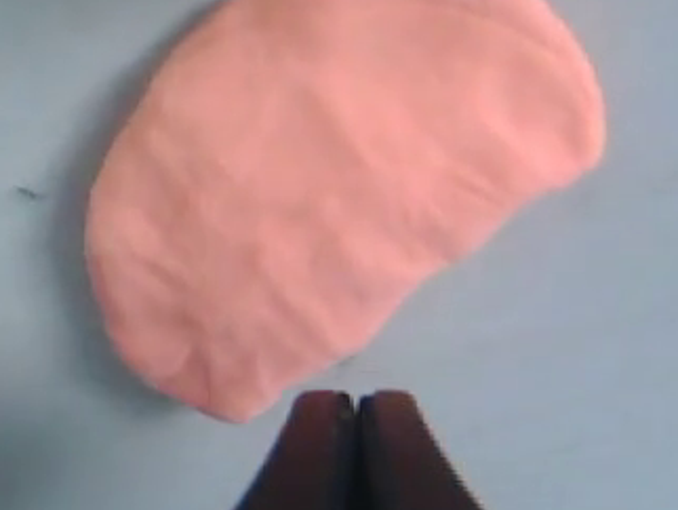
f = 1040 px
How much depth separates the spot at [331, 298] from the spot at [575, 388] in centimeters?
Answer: 2.4 cm.
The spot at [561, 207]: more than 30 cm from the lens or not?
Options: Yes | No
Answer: No
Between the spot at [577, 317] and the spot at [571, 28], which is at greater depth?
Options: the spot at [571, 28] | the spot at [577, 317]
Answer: the spot at [577, 317]
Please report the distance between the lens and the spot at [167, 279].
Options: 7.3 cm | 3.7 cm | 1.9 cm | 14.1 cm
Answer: 14.1 cm
